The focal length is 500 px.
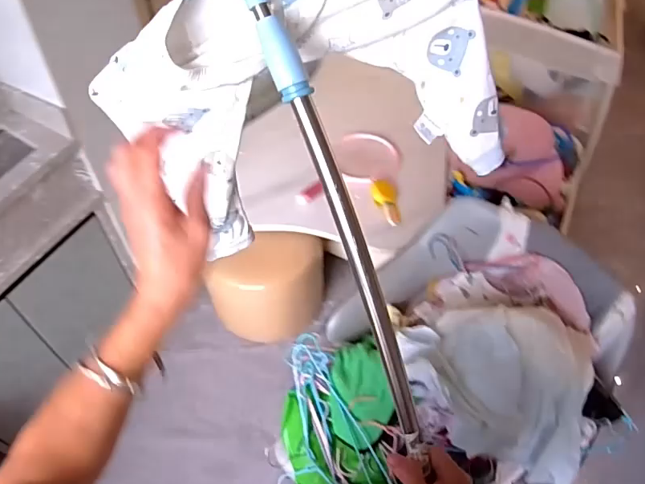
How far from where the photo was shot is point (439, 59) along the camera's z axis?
1.458 ft

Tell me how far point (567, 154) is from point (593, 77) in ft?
1.59

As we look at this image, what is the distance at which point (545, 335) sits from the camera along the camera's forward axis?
0.69 metres

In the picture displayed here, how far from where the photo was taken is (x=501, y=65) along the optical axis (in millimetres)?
1843

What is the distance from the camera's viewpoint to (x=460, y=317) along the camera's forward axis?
759mm

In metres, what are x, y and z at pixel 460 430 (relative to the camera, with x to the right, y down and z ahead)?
(0.212, 0.273, 0.672)

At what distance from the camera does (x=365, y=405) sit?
2.672ft

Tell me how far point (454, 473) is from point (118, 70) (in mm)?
513

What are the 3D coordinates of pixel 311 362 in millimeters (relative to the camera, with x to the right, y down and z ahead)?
(-15, 212, 854)

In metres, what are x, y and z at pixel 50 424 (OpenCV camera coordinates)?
(-0.188, 0.135, 0.299)

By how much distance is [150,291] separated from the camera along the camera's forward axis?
337 millimetres

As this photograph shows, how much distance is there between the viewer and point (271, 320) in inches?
57.29

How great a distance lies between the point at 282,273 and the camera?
1.40 meters

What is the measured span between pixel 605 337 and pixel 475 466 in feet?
1.08

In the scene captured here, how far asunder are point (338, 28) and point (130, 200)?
24.3 cm

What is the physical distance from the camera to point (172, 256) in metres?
0.33

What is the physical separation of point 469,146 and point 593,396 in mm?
566
